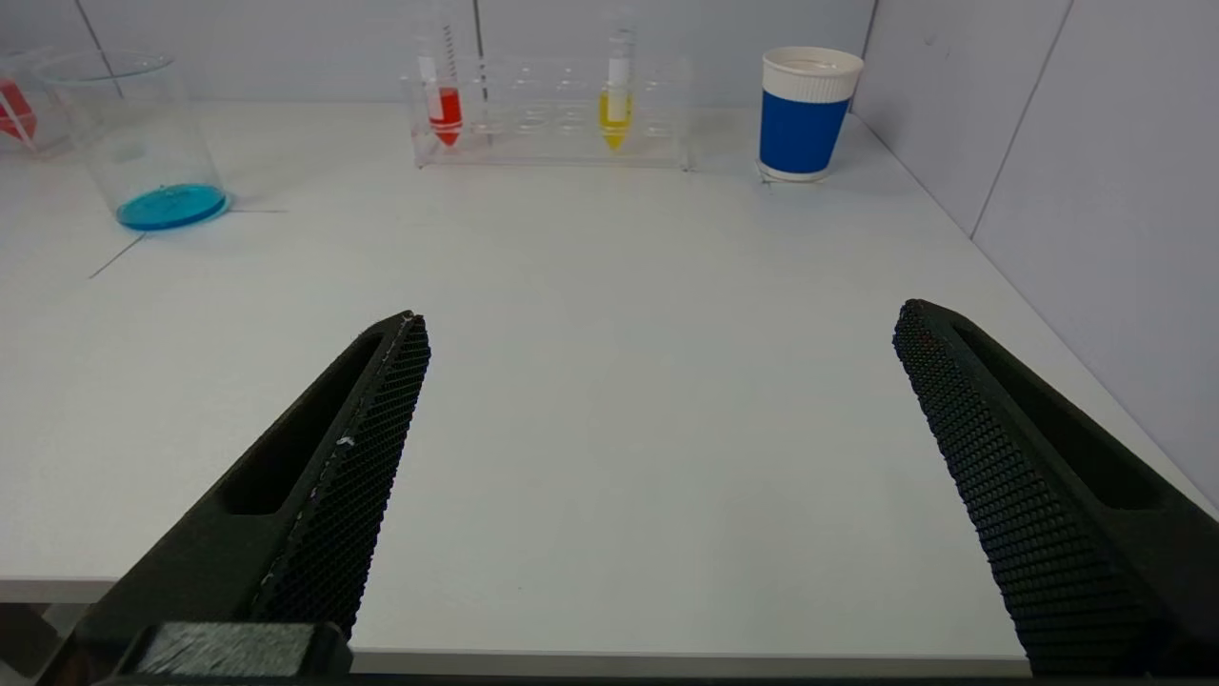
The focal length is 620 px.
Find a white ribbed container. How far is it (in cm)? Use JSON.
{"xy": [810, 74], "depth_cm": 45.6}
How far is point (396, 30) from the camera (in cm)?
62.8
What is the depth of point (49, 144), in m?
0.55
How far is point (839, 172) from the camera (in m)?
0.54
